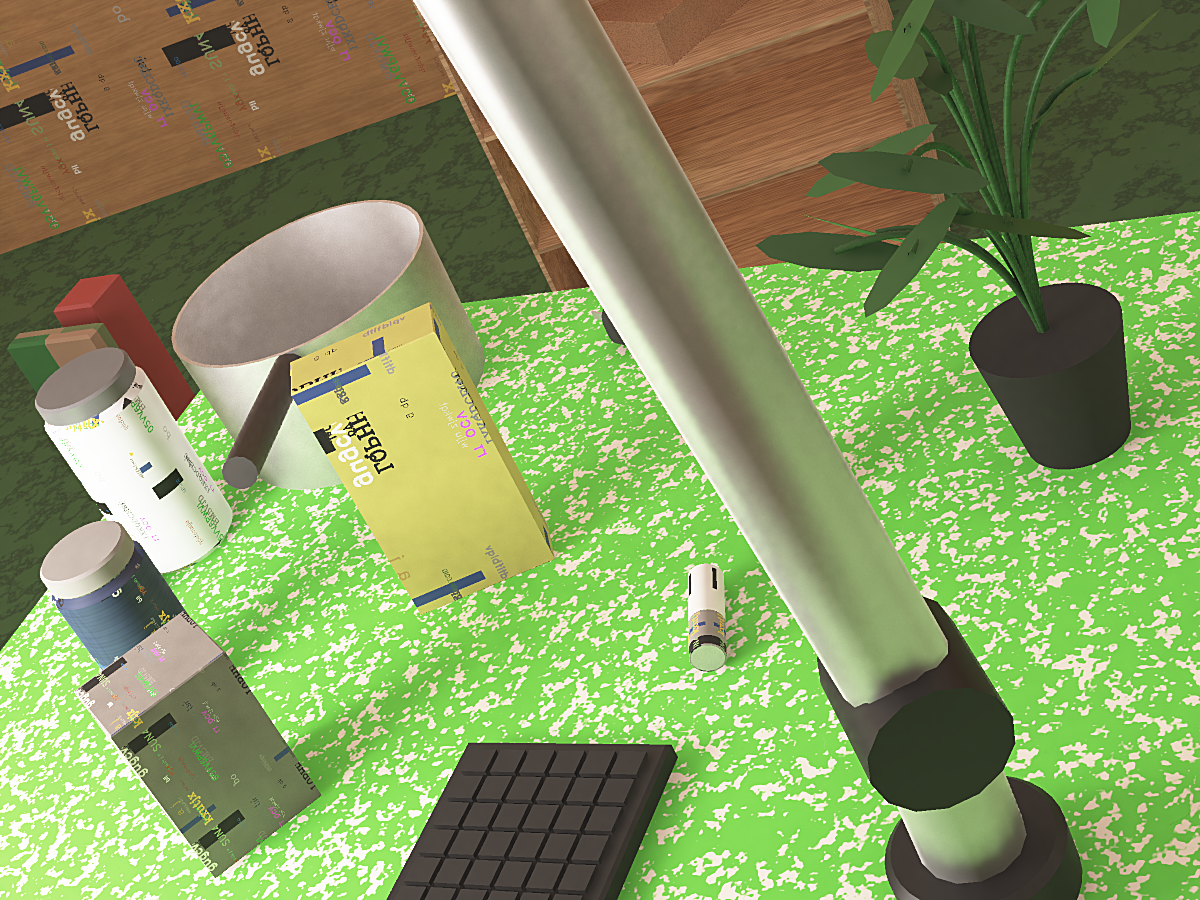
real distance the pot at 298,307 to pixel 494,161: 4 ft.
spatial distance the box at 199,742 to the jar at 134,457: 1 ft.
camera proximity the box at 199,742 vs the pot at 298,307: The box.
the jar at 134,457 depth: 4 ft.
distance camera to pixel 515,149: 2 ft.
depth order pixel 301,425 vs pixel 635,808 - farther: Pixel 301,425.
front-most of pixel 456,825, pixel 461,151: Pixel 456,825.
